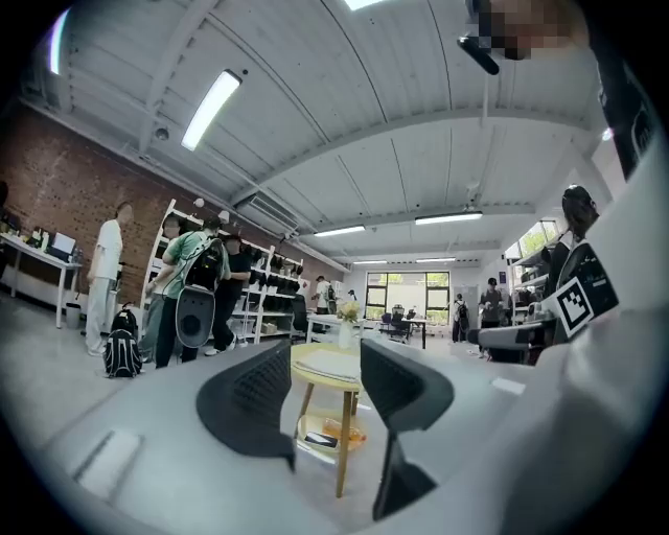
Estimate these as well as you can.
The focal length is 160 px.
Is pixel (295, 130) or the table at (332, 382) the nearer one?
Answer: the table at (332, 382)
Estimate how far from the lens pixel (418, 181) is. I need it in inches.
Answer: approx. 83.9 inches
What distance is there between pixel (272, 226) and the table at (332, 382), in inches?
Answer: approx. 145.0 inches
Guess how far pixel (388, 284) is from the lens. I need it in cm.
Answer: approx. 527.7 centimetres
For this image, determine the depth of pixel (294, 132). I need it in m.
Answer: approx. 1.595 metres
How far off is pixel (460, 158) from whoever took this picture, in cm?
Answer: approx. 151.0 centimetres
